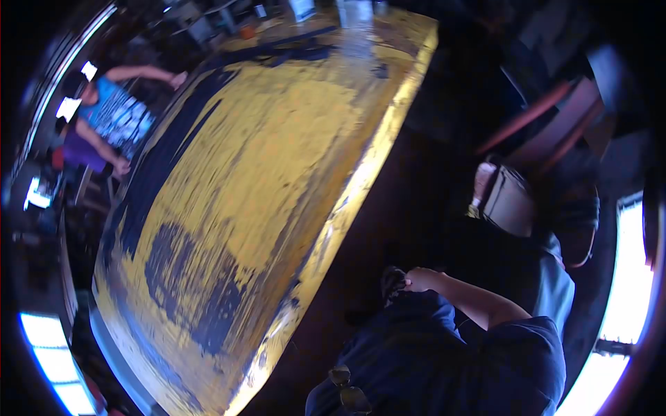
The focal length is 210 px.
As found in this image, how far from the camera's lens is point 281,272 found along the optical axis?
1.639ft

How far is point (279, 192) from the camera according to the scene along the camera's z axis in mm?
545

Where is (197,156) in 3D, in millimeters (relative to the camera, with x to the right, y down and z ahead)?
(-484, -215, 622)

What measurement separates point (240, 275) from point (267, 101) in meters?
0.570

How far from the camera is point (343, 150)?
21.71 inches

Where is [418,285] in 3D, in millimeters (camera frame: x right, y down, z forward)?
(208, 167, 479)

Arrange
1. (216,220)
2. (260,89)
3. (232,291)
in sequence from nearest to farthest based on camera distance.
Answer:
(232,291)
(216,220)
(260,89)

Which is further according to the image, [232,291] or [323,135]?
[323,135]

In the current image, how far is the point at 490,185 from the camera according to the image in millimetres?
754

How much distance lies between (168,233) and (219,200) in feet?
0.844

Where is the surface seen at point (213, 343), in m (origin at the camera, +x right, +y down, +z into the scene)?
(-0.357, 0.372, 0.478)

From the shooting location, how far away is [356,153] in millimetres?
543

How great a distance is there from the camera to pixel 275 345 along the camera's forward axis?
0.490m

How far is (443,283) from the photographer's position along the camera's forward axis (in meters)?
0.426

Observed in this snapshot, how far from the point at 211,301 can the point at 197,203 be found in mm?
306

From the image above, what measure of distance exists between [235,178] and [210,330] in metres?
0.464

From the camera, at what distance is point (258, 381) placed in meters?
0.467

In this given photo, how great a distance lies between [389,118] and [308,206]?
1.168 feet

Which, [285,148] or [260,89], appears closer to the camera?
[285,148]

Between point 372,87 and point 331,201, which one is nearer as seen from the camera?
point 331,201

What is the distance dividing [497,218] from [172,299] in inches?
50.75

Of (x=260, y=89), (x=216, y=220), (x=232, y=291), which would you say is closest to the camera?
(x=232, y=291)

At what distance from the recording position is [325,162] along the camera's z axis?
1.798 ft
